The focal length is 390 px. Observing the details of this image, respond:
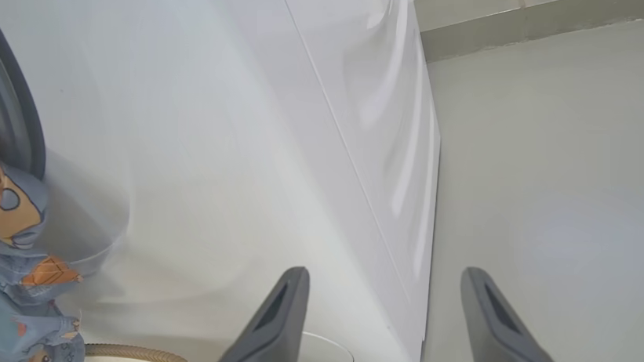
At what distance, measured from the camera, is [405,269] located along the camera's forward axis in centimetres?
34.2

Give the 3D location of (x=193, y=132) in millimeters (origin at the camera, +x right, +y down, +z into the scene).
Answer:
(-60, -22, 193)

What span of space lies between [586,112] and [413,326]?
1.490ft

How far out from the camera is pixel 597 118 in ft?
1.75

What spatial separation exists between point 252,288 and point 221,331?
4.03 inches

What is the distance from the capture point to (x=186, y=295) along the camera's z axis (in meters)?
0.32

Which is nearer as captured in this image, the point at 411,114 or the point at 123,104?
the point at 123,104

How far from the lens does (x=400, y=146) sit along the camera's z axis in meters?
0.37

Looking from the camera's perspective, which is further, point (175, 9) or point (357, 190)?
point (357, 190)

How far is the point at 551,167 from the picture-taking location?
19.69 inches

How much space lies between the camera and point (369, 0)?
0.32 m

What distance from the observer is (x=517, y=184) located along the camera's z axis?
1.649ft

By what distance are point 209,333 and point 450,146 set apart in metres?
0.45

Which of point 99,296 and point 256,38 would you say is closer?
point 256,38

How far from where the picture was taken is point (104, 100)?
0.19m

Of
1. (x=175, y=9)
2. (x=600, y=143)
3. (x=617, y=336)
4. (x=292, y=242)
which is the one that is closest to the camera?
(x=175, y=9)

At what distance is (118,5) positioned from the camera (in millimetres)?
158

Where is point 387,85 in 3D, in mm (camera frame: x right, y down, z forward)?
(59, -85, 345)

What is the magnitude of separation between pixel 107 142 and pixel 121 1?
10.4 cm

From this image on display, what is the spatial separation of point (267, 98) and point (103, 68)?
0.07 m

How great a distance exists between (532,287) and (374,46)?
0.30 m

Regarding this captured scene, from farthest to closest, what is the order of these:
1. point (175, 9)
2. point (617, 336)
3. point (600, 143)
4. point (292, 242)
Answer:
point (600, 143) → point (617, 336) → point (292, 242) → point (175, 9)

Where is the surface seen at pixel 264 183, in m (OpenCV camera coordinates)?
(-0.029, 0.002, 0.205)
